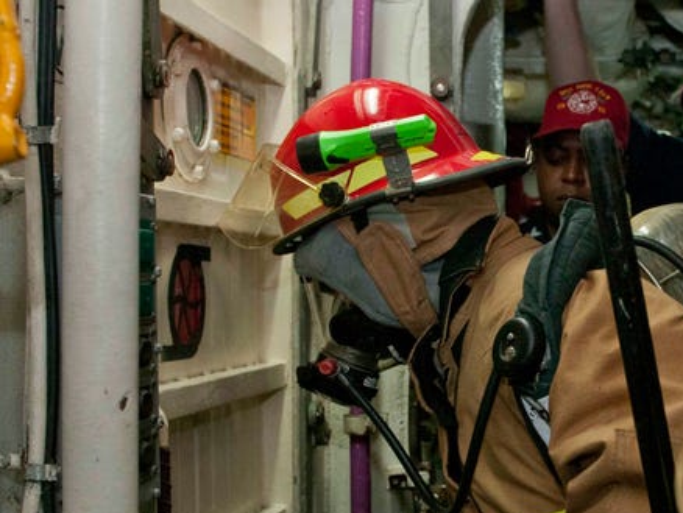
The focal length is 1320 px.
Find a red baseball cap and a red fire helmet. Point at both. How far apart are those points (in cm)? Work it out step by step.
Red baseball cap: pixel (585, 109), depth ≈ 256.3 cm
Red fire helmet: pixel (373, 170), depth ≈ 174.2 cm
Difference in the image plane ≈ 44.2 cm
Depth difference = 256.3 - 174.2 = 82.1 cm
Straight-line distance = sqrt(difference in the image plane^2 + depth difference^2) = sqrt(44.2^2 + 82.1^2) = 93.2 cm
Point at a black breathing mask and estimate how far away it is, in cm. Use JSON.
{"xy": [354, 357], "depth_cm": 184.7}
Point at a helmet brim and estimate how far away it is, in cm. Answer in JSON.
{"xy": [392, 195], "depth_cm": 170.6}
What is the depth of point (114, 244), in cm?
132.6
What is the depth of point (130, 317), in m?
1.34
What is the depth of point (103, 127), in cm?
132.0
